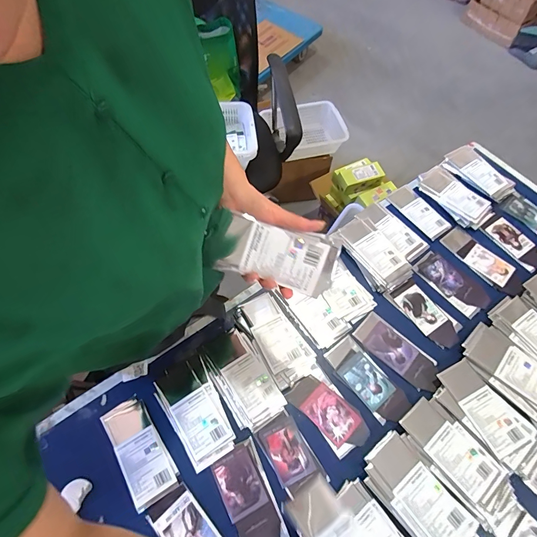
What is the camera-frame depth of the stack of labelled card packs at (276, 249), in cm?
44.4
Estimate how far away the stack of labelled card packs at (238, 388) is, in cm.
64.4
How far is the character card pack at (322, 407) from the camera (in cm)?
62.7
